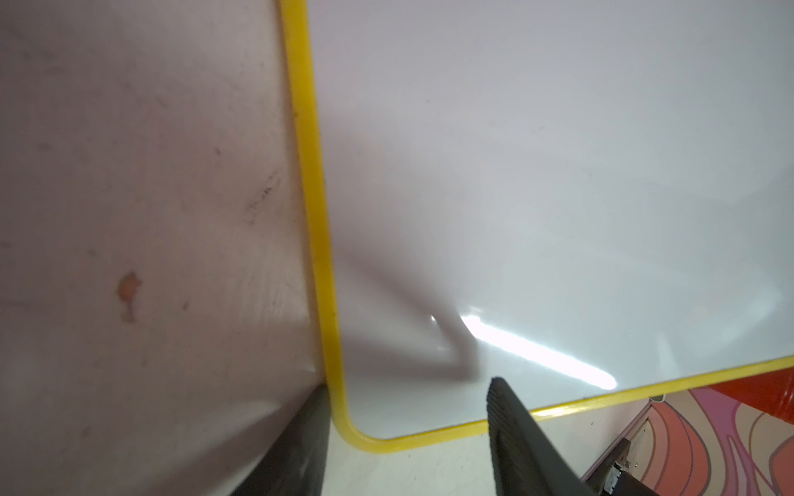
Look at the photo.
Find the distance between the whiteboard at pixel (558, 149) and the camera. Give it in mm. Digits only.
86
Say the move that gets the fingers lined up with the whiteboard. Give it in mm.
right: 49, up: 74
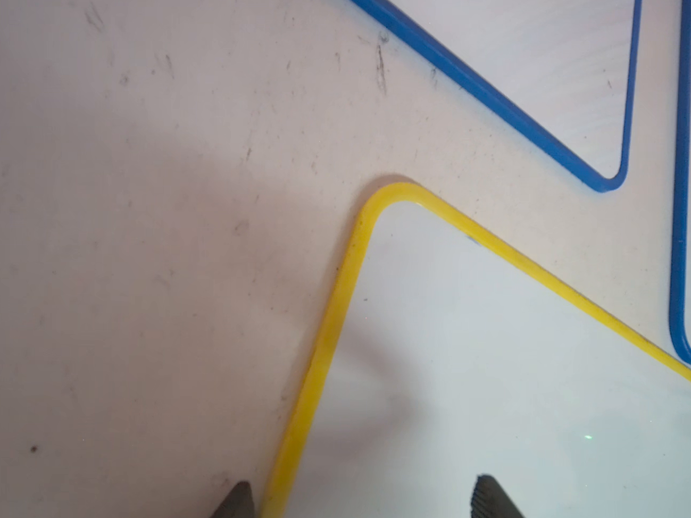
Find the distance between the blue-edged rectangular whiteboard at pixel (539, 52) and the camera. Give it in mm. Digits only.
169
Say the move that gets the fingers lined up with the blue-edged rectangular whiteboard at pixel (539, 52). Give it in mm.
right: 89, up: 111
